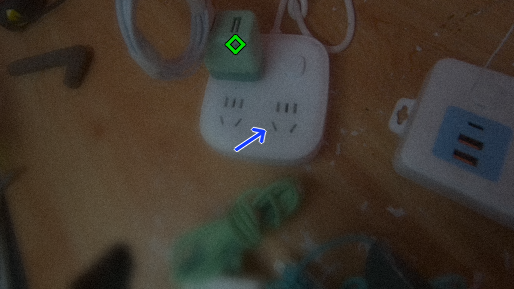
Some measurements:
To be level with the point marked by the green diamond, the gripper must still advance 10.4 cm.
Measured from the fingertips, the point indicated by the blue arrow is 10.3 cm away.
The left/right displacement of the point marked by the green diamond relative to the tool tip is 0.6 cm to the left.
